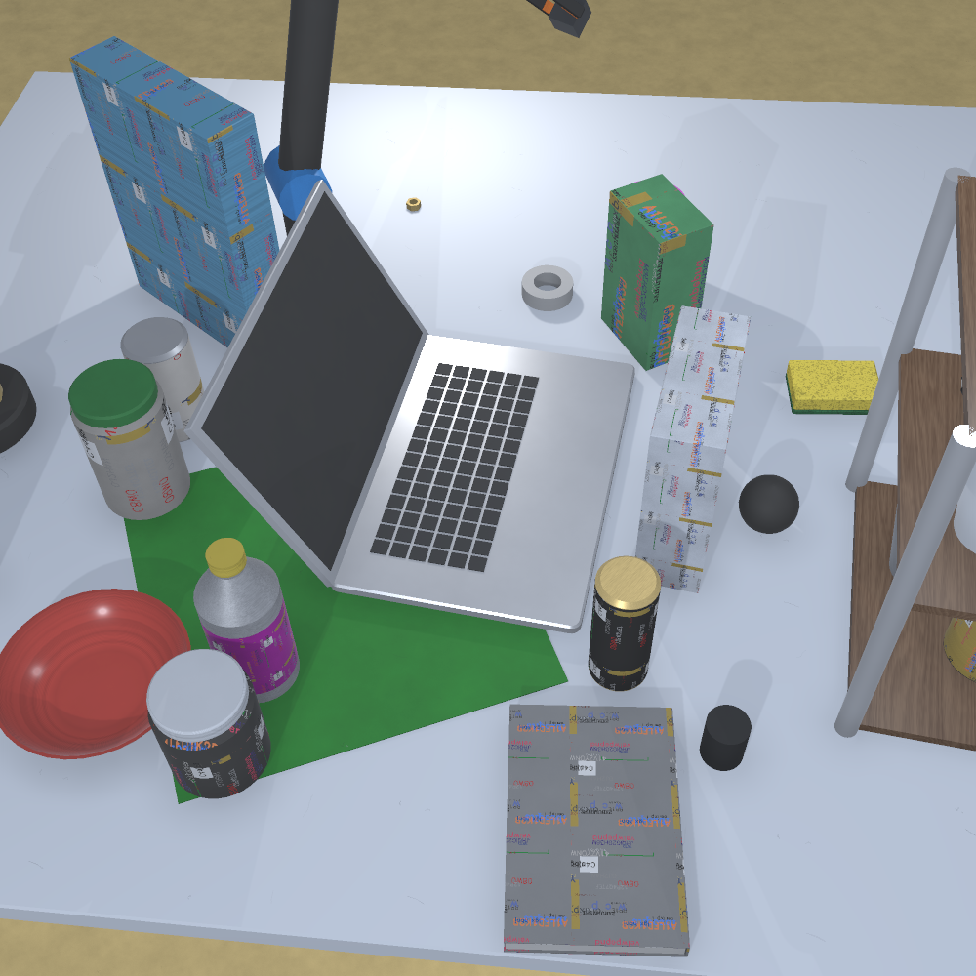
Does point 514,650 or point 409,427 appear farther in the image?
point 409,427

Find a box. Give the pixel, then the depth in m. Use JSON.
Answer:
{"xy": [690, 444], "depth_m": 0.972}

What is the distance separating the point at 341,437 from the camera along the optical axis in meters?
1.164

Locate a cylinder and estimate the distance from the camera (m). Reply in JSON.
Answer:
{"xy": [725, 737], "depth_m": 0.972}

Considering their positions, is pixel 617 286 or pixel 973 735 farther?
pixel 617 286

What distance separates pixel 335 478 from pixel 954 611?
563 mm

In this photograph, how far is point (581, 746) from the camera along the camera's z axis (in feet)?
3.273

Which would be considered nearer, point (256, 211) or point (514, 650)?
point (514, 650)

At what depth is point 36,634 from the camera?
1.069 m

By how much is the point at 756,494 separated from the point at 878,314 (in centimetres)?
36.3

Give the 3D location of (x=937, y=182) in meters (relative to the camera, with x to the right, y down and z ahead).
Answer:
(0.568, -0.387, 1.520)

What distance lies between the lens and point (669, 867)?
3.049 feet

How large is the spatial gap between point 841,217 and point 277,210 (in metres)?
0.700

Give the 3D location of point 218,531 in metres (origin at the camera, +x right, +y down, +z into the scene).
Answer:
(-0.264, 0.042, 1.176)

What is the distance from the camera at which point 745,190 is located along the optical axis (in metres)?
1.516

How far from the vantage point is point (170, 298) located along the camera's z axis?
1.375m

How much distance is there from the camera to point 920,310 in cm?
101.2

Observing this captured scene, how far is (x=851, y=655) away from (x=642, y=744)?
0.213m

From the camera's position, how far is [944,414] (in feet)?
3.291
